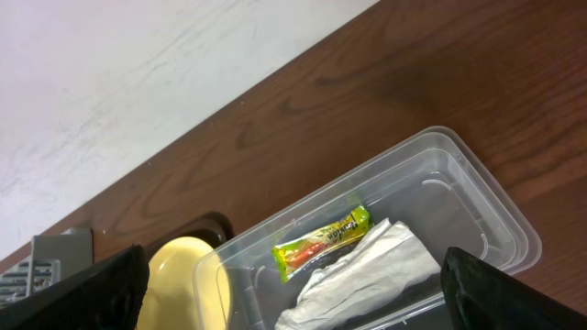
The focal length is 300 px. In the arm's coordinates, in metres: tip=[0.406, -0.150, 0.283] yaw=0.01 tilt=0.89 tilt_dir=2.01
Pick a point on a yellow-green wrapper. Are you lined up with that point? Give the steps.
Yellow-green wrapper: at (339, 234)
Where the gripper would land if lowered vertically: (406, 273)
Error right in the image ≈ -0.069 m
Error up in the image ≈ 0.044 m
Image right, in the arm's axes = (cos(yaw), sin(yaw)) = (cos(0.01), sin(0.01)) = (1.000, 0.010)
Image up, in the arm's axes = (-sin(yaw), cos(yaw)) = (-0.010, 1.000)
Move = error right × image right + error up × image up = -0.069 × (1.000, 0.010) + 0.044 × (-0.010, 1.000) = (-0.069, 0.043) m
Target = tip + move = (0.406, -0.150) + (-0.069, 0.043) = (0.337, -0.107) m
Length of the move = √((-0.069)² + 0.043²) = 0.081 m
Lined up (within 0.02 m)? 0.081 ≥ 0.02, so no
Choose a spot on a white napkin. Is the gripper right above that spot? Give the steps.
White napkin: at (390, 262)
Where the gripper would land if lowered vertically: (406, 273)
Error right in the image ≈ -0.014 m
Error up in the image ≈ 0.011 m
Image right, in the arm's axes = (cos(yaw), sin(yaw)) = (cos(0.01), sin(0.01)) = (1.000, 0.010)
Image up, in the arm's axes = (-sin(yaw), cos(yaw)) = (-0.010, 1.000)
Move = error right × image right + error up × image up = -0.014 × (1.000, 0.010) + 0.011 × (-0.010, 1.000) = (-0.014, 0.011) m
Target = tip + move = (0.406, -0.150) + (-0.014, 0.011) = (0.392, -0.139) m
Length of the move = √((-0.014)² + 0.011²) = 0.018 m
Lined up (within 0.02 m)? 0.018 < 0.02, so yes
